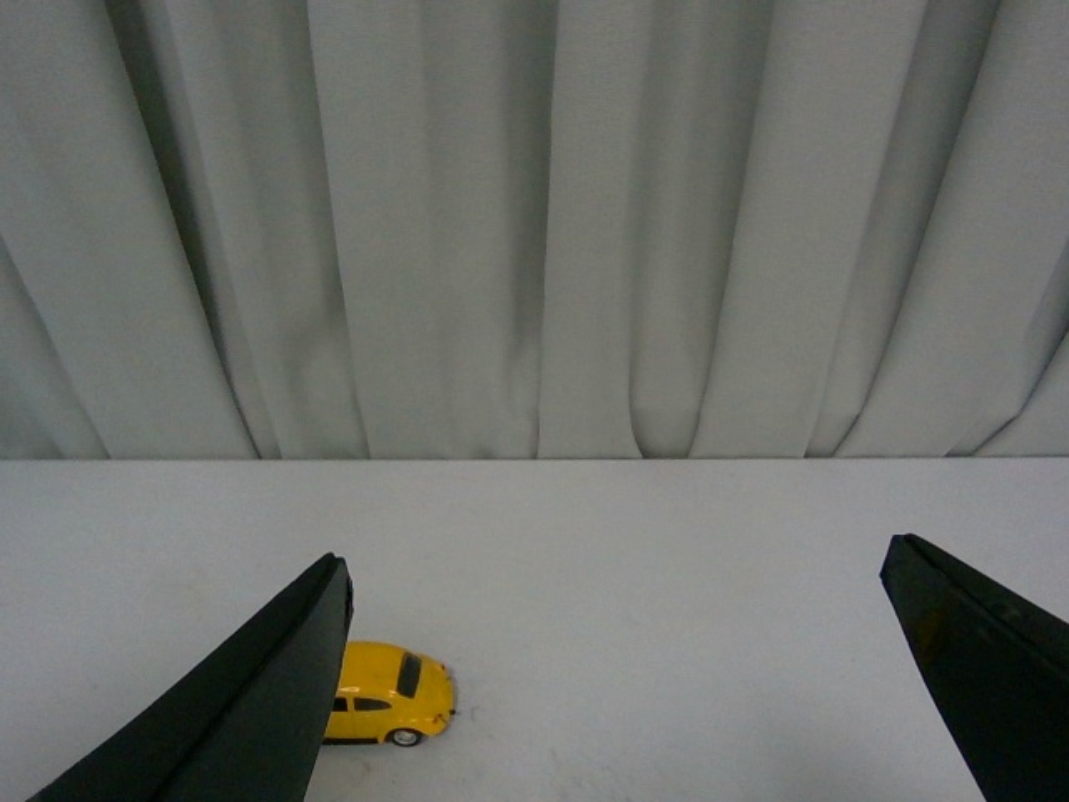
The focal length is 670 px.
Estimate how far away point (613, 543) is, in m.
0.48
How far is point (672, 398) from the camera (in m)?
0.52
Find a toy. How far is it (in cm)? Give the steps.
Location: (393, 692)
Endpoints: (388, 742), (395, 645)
Size in pixels = √((395 − 388)² + (742 − 645)²) = 97 px
Real size ≈ 4.9 cm
Distance = focal length × real size / size in pixels = 670 × 4.9 / 97 = 33.8 cm
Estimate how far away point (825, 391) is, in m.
0.52
